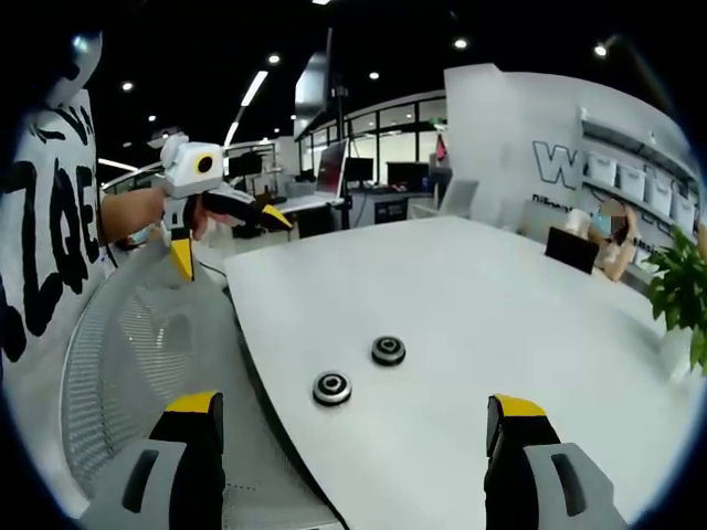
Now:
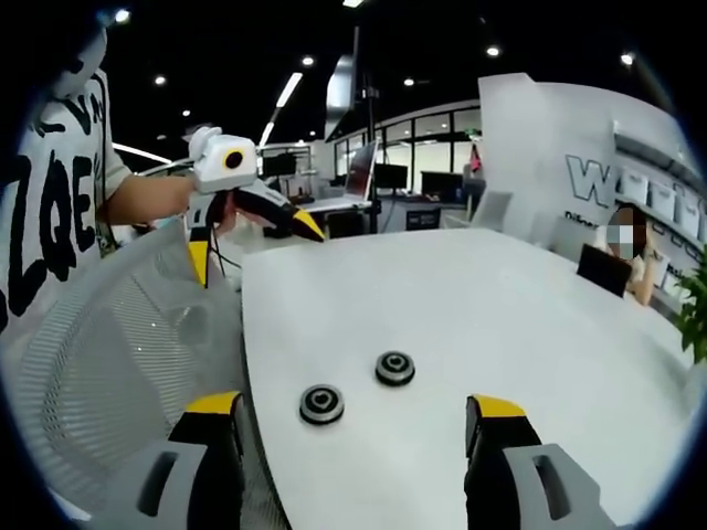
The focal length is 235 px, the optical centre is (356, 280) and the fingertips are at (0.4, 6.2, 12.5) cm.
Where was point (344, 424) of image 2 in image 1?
[352, 404]
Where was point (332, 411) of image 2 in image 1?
[341, 393]
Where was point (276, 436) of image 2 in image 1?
[296, 419]
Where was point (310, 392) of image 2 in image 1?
[322, 377]
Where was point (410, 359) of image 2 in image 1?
[401, 342]
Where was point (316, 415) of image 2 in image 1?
[328, 397]
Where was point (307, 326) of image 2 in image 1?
[303, 319]
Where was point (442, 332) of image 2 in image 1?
[425, 317]
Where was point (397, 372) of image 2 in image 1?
[390, 353]
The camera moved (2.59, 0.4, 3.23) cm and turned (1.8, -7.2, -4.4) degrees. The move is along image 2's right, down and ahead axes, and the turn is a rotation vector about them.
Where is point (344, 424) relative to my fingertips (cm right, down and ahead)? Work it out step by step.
In image 1: (352, 404)
Lens distortion: significant, but it mostly cancels in the depth
Corrected for the turn = (352, 404) rotated by (-1.8, 7.2, 4.4) degrees = (372, 414)
Shift in x = 372 - 344 = 28 px
Pixels from centre = 372 - 356 = 16 px
Depth = (focal length * move right - pixels from centre * move ahead) / shift = (235 * 2.59 - 16 * 3.23) / 28 = (608.65 - 51.68) / 28 = 556.97 / 28 = 19.9 cm
Right of the camera ≈ -1.2 cm
Down from the camera ≈ 14.2 cm
From the fingertips = (right, down, depth) - fingertips = (-1.2, 14.2, 19.9) - (0.4, 6.2, 12.5) = (-1.6, 8.0, 7.4) cm
Would closing now pinch that exact spot? no
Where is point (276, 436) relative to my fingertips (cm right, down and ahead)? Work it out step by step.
In image 1: (296, 419)
Lens distortion: too large to triangulate
Depth by eye ≈ 17.1 cm
Right of the camera ≈ -7.3 cm
Down from the camera ≈ 14.3 cm
From the fingertips = (right, down, depth) - fingertips = (-7.3, 14.3, 17.1) - (0.4, 6.2, 12.5) = (-7.7, 8.1, 4.6) cm
Would closing now pinch that exact spot? no
